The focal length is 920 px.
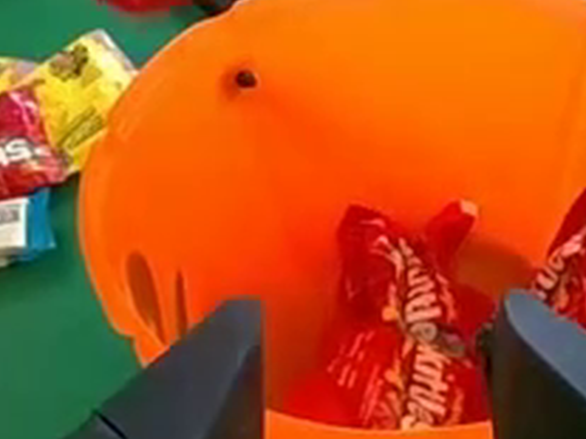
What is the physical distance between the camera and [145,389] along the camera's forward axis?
0.077 meters

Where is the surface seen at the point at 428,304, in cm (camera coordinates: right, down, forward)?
(5.1, 3.1, 34.3)

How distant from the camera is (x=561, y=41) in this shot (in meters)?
0.295

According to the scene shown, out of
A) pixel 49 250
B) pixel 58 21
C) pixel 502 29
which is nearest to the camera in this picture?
pixel 502 29

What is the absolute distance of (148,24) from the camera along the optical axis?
51.3 centimetres

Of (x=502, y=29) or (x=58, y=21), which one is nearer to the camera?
(x=502, y=29)

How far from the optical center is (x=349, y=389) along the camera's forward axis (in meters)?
0.307

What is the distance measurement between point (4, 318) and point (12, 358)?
0.070 ft

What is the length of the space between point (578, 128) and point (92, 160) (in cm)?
16.3

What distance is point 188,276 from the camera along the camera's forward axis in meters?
0.314

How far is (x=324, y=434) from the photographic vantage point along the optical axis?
0.660ft

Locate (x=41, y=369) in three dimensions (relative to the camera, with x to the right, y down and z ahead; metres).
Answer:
(-0.102, 0.061, 0.376)

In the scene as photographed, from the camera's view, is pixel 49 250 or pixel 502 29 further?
pixel 49 250

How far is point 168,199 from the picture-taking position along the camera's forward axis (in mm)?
298

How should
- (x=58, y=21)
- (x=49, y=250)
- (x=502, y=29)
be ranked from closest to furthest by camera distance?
1. (x=502, y=29)
2. (x=49, y=250)
3. (x=58, y=21)

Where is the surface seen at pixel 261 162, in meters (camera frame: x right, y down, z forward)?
(-0.011, -0.021, 0.333)

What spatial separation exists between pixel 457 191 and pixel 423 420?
0.336 ft

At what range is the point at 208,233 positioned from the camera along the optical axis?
322 millimetres

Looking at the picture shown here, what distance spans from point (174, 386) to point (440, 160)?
11.35 inches

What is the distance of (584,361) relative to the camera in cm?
8.4

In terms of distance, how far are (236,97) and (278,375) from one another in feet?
0.349

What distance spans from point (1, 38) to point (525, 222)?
12.58 inches
